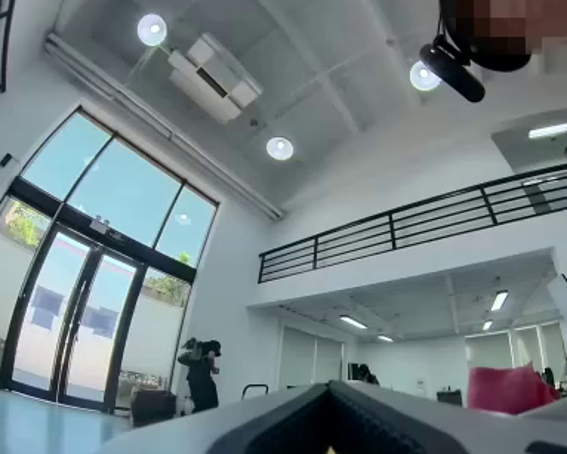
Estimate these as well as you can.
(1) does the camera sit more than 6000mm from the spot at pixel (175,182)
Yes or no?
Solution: no
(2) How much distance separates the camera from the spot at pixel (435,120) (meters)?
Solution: 3.259m
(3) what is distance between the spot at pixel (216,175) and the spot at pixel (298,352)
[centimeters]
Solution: 394.5cm
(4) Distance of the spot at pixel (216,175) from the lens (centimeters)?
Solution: 419.5cm
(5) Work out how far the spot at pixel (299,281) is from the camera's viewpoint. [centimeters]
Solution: 353.5cm
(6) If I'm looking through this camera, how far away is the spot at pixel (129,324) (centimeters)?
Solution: 271.0cm
